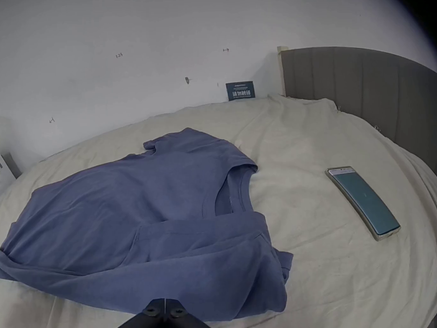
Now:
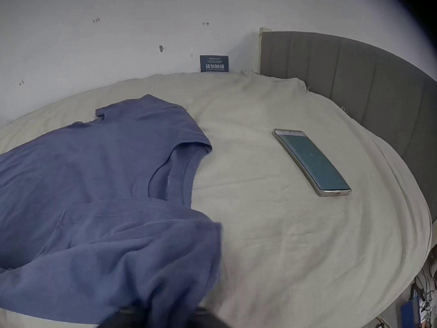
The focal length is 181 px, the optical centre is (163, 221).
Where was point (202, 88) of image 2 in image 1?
[242, 123]
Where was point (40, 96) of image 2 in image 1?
[72, 134]
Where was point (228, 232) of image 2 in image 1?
[310, 297]
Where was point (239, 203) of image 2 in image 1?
[315, 263]
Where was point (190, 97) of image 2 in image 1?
[235, 135]
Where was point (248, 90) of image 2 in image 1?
[287, 120]
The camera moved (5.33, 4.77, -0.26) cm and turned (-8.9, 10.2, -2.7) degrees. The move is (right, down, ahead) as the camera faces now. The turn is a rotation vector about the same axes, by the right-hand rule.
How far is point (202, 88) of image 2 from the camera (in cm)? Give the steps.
Same point in image 1: (242, 123)
Lens distortion: too large to triangulate
Estimated depth ≈ 44.5 cm
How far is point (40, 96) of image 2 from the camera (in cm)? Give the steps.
Same point in image 1: (72, 134)
Lens distortion: too large to triangulate
Estimated depth ≈ 86.0 cm
